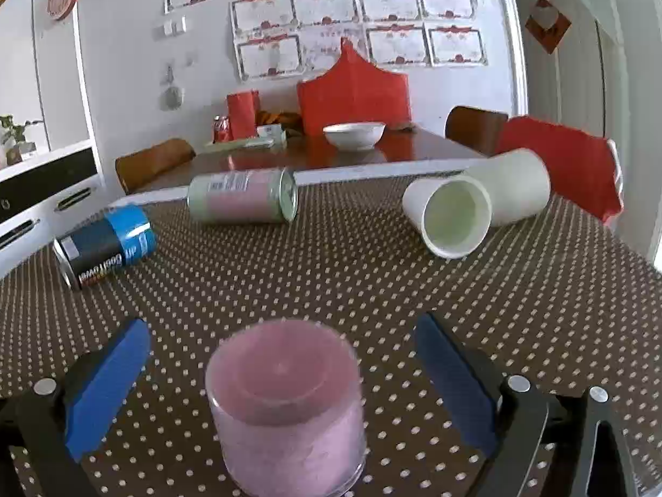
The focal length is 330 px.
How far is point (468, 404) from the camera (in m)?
0.07
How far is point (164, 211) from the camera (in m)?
0.56
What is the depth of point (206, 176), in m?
0.45
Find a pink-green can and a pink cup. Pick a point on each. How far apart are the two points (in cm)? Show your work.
Pink-green can: at (254, 194), depth ≈ 40.5 cm
Pink cup: at (284, 382), depth ≈ 10.5 cm
Gap in the image plane ≈ 9.5 cm
Depth gap = 40.5 - 10.5 = 30.0 cm
Distance = sqrt(gap in the image plane^2 + depth gap^2) = sqrt(9.5^2 + 30.0^2) = 31.5 cm
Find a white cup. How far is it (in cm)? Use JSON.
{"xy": [517, 182], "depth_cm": 28.7}
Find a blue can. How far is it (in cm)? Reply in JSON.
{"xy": [120, 238], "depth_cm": 33.9}
